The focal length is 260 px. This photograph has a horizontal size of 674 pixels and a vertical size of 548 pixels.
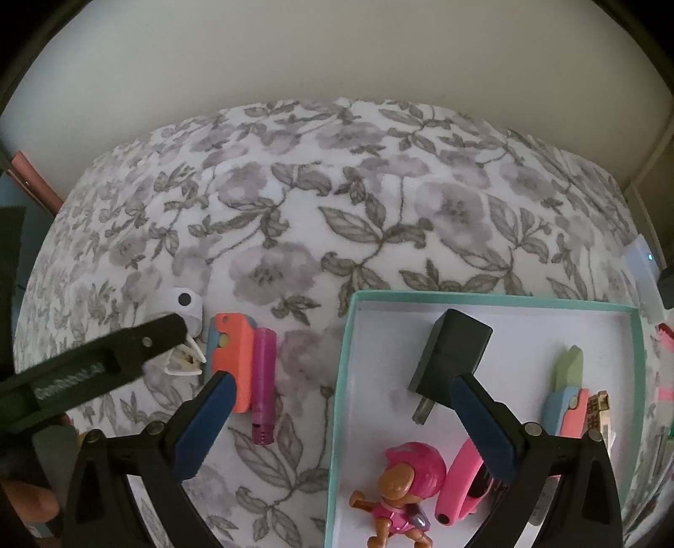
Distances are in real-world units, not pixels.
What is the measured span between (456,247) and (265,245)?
0.157 meters

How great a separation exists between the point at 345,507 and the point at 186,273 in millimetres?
231

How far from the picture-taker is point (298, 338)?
0.587ft

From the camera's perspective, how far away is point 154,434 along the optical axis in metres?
0.058

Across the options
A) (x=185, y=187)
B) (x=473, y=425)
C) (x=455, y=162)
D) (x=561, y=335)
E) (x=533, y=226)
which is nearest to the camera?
(x=473, y=425)

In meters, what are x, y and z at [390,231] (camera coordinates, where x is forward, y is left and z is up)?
(0.201, -0.039, 0.053)

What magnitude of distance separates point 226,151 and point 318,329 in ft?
0.850

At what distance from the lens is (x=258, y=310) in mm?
189

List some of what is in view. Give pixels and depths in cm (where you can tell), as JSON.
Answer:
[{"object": "magenta tube", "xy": [263, 380], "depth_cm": 15.6}, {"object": "pink band", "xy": [459, 481]}, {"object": "floral cloth", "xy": [379, 202], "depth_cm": 21.1}, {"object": "teal tray", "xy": [347, 339], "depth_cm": 14.9}, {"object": "black plug", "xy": [453, 350], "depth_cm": 12.6}, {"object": "green-tipped cutter", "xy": [567, 388]}]

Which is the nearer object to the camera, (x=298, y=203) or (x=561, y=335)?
(x=561, y=335)

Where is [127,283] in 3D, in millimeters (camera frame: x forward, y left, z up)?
(215, 238, 16)

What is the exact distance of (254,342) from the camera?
16.4 cm

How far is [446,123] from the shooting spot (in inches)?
9.86

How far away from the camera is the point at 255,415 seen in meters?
0.146

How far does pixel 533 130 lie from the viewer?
10.00 inches

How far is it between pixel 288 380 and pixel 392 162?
218 millimetres

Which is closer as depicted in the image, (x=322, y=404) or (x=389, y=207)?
(x=322, y=404)

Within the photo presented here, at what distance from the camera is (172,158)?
0.288m
